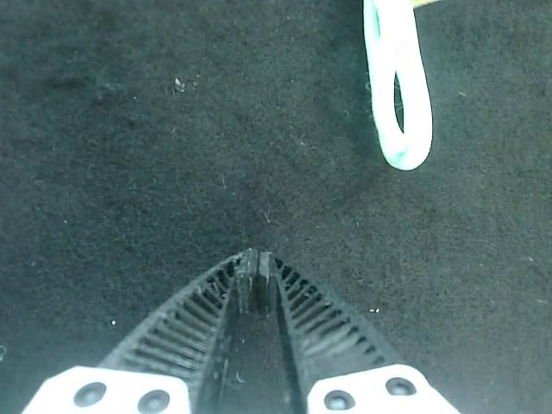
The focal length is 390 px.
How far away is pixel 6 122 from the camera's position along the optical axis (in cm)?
16.2

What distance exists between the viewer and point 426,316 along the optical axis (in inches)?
7.15

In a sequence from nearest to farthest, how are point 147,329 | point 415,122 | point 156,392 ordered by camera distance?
1. point 156,392
2. point 147,329
3. point 415,122

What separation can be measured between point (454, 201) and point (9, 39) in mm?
206

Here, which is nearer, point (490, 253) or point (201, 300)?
point (201, 300)

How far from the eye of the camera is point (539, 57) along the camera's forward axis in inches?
7.34

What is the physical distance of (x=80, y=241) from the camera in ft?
0.537

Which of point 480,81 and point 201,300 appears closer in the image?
point 201,300

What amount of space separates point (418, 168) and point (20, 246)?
17.6 cm

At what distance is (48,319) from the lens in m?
0.162

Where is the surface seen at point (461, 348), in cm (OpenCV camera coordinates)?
(8.3, 6.7, 18.3)

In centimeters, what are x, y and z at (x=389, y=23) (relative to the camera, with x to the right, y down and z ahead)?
(4.3, -7.7, 16.3)

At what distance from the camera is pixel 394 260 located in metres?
0.180

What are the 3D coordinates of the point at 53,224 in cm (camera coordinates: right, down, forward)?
(-9.7, 0.7, 16.3)

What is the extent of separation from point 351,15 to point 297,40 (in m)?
0.027

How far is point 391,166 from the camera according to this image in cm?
17.9

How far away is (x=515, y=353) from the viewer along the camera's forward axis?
7.32 inches

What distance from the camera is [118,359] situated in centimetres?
8.8

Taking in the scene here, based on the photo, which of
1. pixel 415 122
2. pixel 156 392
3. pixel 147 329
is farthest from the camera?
pixel 415 122

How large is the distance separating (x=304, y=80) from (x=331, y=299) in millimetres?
105

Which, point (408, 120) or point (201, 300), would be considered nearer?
point (201, 300)

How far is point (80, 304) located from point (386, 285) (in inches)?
5.26

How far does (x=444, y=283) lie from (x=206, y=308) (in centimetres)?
12.2
